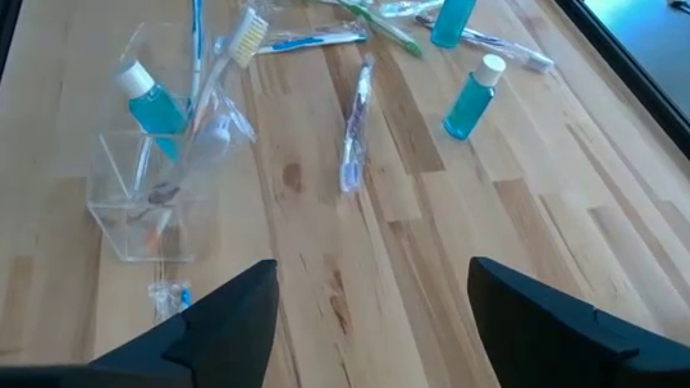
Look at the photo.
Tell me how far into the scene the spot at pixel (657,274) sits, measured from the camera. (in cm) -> about 38.3 cm
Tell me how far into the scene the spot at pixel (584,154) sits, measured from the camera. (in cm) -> about 46.1 cm
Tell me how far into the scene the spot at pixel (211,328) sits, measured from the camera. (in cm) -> about 6.6 cm
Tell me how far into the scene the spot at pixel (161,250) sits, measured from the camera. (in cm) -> about 31.1 cm
